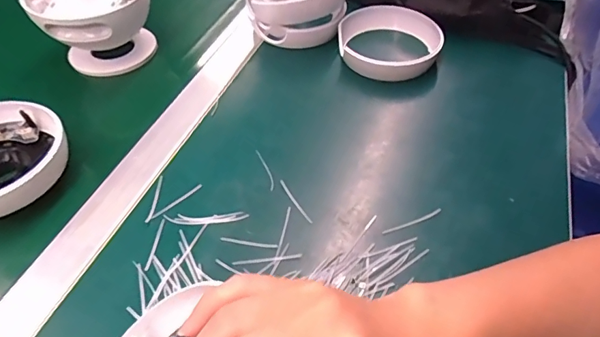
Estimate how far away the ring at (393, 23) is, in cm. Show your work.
Endpoints: (338, 43), (444, 43)
True span ≈ 12.0 cm
Apparent span = 444 - 338 = 106 px
Focal length ≈ 430 px
Distance from the camera = focal length × true span / apparent span = 430 × 12.0 / 106 = 48.7 cm
